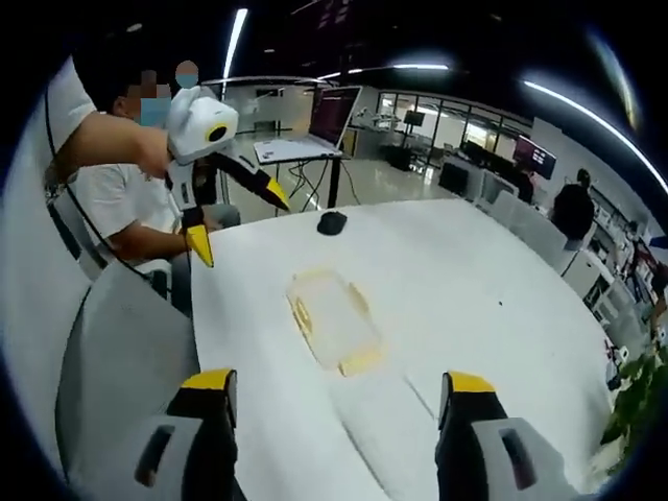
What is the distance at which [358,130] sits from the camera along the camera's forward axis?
13.174 ft

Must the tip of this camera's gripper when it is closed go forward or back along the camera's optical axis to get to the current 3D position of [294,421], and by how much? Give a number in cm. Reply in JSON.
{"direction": "forward", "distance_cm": 8.5}

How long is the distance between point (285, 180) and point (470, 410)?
123.28 inches

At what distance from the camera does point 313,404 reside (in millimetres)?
233

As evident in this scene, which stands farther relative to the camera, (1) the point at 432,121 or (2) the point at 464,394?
(1) the point at 432,121

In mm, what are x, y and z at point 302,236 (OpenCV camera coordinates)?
(-77, -66, 512)

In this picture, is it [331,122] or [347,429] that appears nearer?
[347,429]

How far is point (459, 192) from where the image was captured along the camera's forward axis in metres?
3.219

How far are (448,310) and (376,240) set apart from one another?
24.5 centimetres

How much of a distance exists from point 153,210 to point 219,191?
1102mm

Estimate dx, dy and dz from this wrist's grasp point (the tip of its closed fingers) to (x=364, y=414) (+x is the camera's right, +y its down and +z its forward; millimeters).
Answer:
(26, 132, 99)

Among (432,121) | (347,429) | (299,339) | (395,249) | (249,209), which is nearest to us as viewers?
(347,429)

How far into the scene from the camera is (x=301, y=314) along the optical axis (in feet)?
1.116

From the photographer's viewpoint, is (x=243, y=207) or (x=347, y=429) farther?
(x=243, y=207)

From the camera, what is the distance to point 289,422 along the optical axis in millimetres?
210

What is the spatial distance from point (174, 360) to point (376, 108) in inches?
256.27

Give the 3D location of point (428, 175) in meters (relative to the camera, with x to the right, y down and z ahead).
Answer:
(1.974, -1.876, 4.086)

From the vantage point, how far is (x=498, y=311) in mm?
386

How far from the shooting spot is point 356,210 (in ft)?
2.155

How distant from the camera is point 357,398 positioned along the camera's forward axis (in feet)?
0.804

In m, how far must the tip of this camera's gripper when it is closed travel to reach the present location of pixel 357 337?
0.200

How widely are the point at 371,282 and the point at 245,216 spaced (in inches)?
75.50

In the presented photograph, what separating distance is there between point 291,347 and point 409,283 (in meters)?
0.263

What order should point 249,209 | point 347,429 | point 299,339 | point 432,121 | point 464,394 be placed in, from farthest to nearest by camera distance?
point 432,121
point 249,209
point 299,339
point 347,429
point 464,394

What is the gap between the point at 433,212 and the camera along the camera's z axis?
2.441 feet

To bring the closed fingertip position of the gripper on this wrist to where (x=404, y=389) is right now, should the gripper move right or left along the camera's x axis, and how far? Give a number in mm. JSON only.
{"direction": "right", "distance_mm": 84}

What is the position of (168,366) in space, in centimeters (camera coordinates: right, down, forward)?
(-22.2, 13.7, 20.8)
